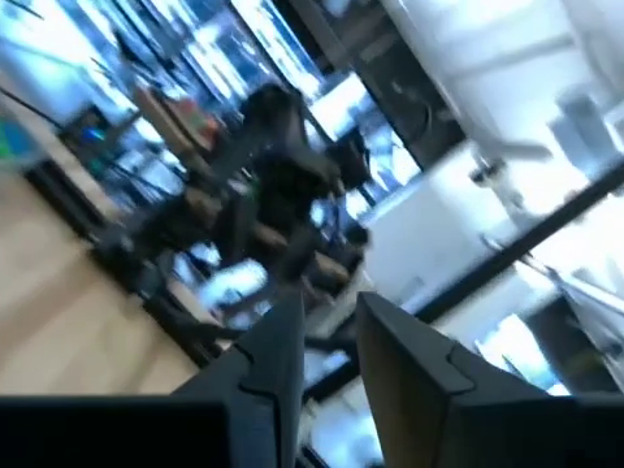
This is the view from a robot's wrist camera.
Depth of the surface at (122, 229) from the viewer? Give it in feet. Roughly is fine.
2 feet

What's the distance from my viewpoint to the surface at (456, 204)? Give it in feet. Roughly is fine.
16 feet

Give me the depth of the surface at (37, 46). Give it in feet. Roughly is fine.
12 feet

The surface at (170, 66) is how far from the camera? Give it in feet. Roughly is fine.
14 feet

